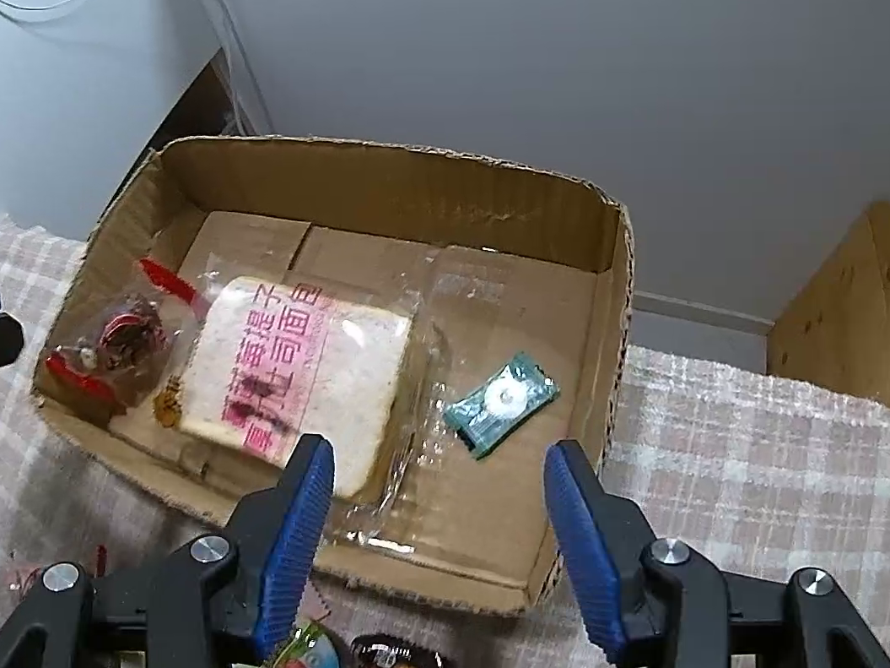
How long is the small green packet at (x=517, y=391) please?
Maybe 4.6 cm.
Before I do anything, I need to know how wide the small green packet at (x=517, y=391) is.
About 2.4 cm, judging by the image.
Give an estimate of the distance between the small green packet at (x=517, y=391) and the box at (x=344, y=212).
13.1 cm or so.
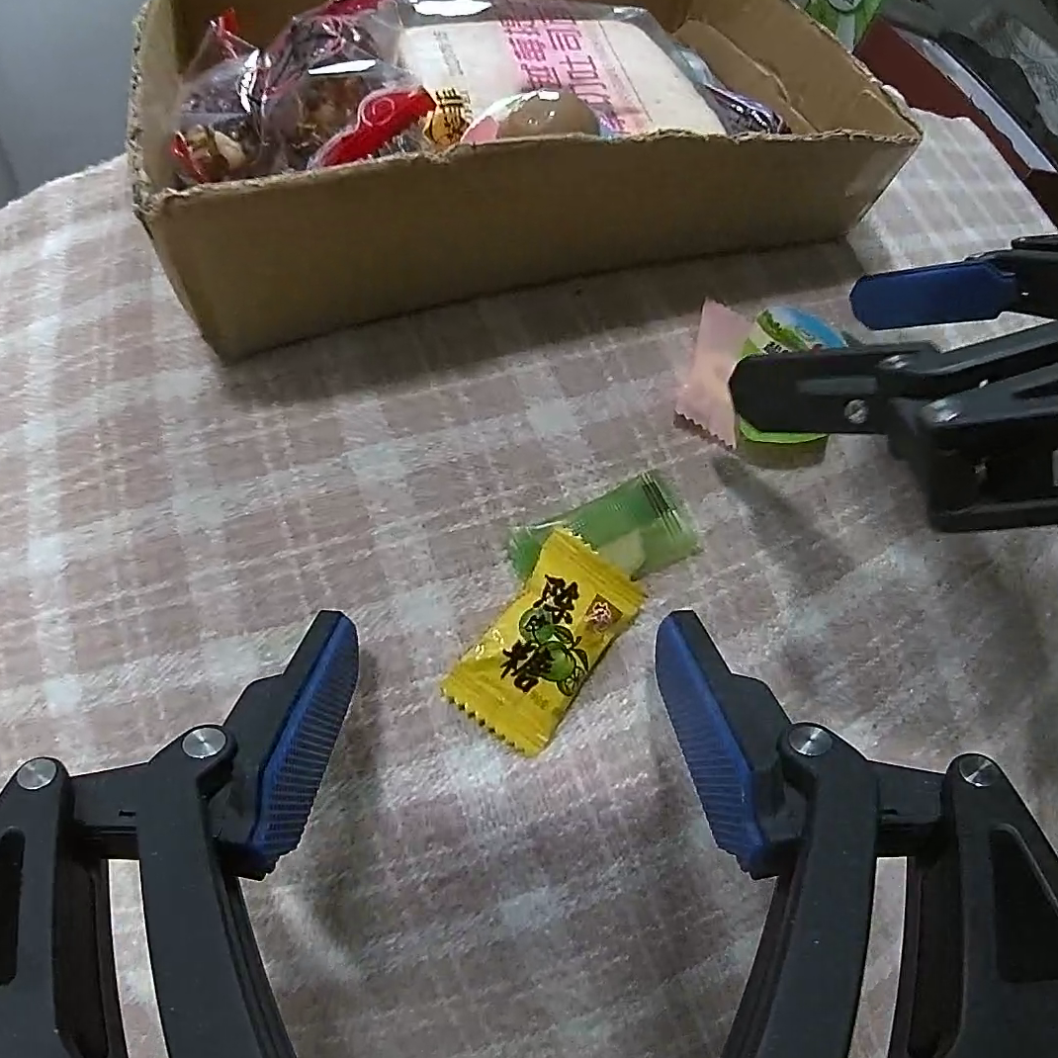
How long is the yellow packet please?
Maybe 4.8 cm.
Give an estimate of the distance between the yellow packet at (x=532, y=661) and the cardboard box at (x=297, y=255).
10.7 cm or so.
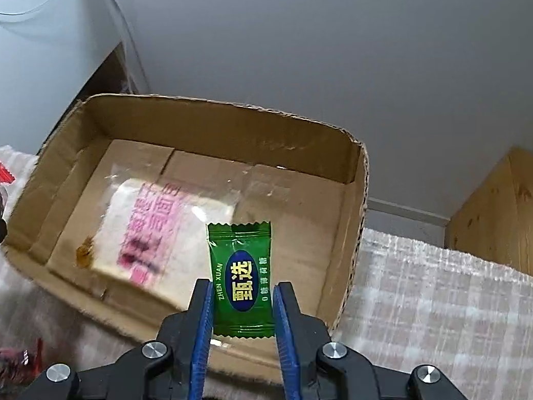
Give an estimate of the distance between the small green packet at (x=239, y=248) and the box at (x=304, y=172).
15.5 cm or so.
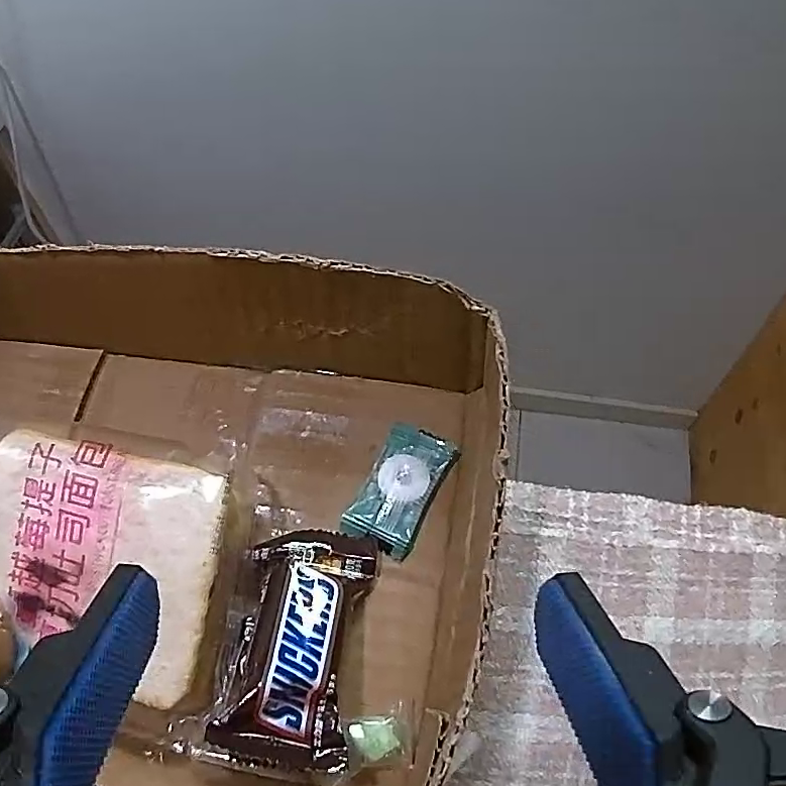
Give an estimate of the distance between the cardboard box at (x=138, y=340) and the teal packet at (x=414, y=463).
12.7 cm or so.
